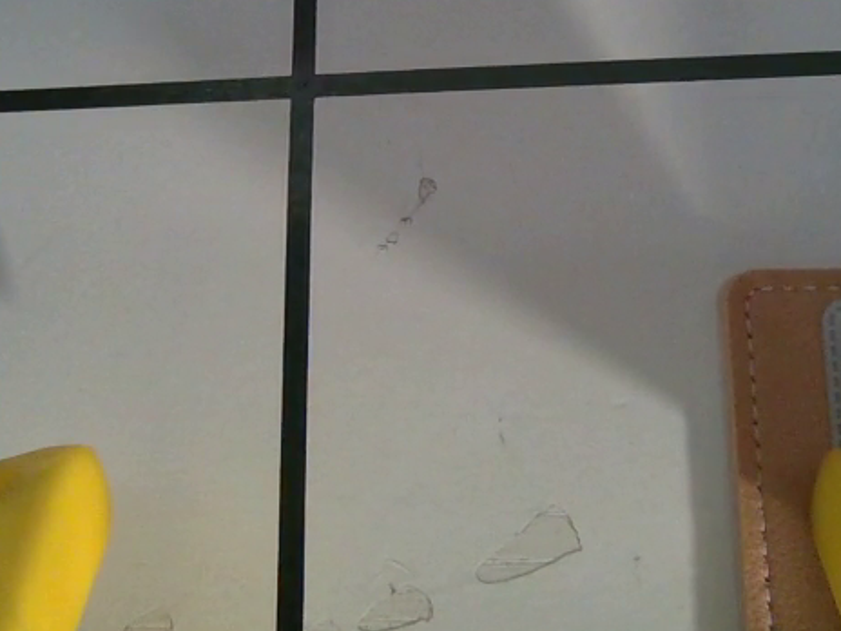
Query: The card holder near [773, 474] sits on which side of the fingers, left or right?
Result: right
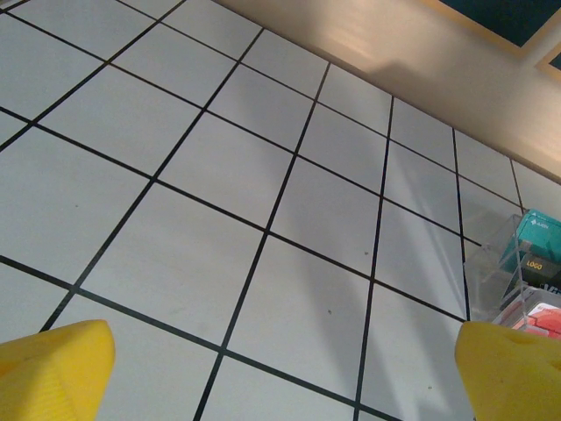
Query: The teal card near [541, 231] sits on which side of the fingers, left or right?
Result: right
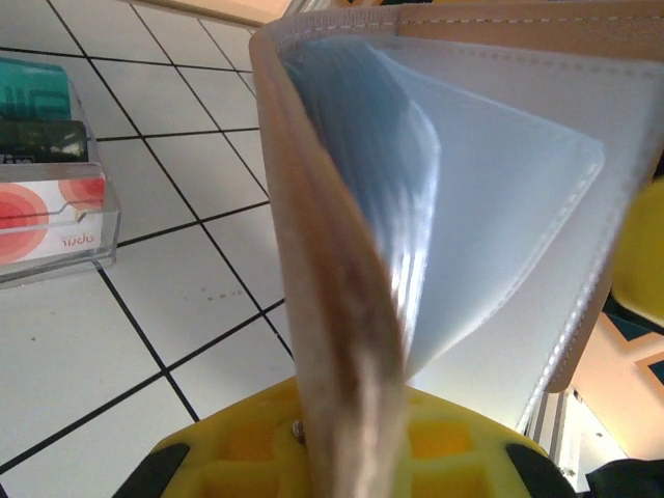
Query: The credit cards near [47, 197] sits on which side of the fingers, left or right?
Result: left
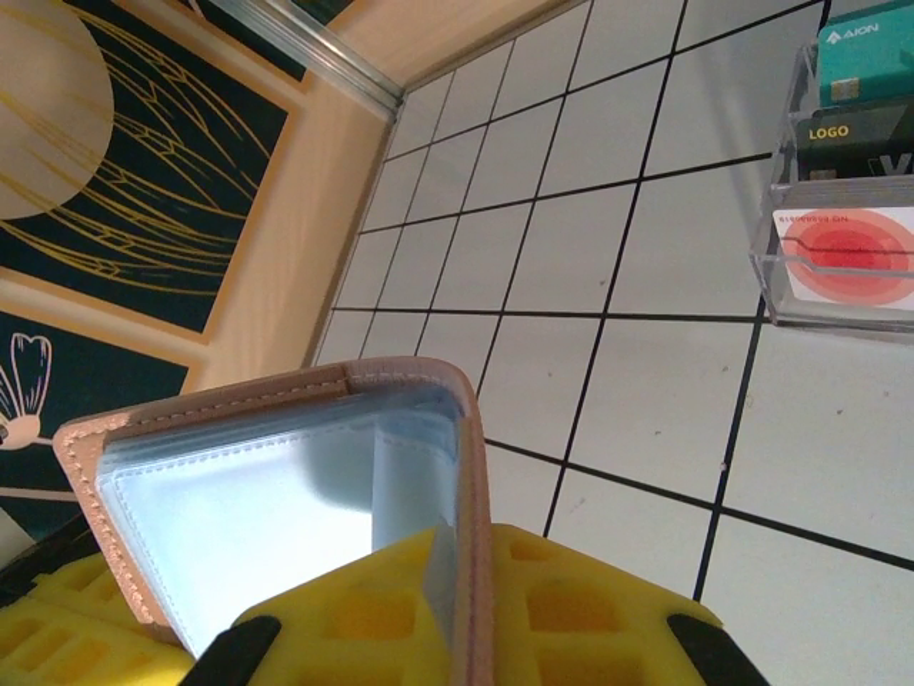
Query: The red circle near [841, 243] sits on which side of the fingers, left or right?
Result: right
